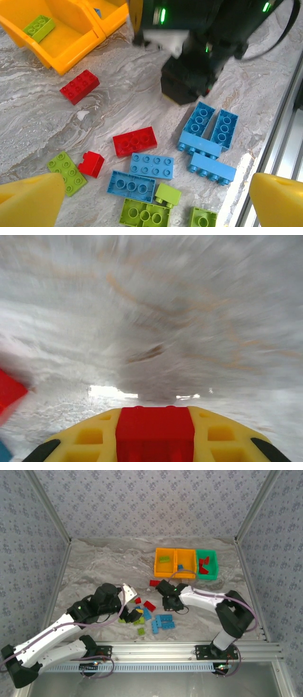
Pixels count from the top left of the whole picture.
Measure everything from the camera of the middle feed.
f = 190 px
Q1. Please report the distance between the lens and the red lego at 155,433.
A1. The camera is 7.0 cm from the red lego at 155,433.

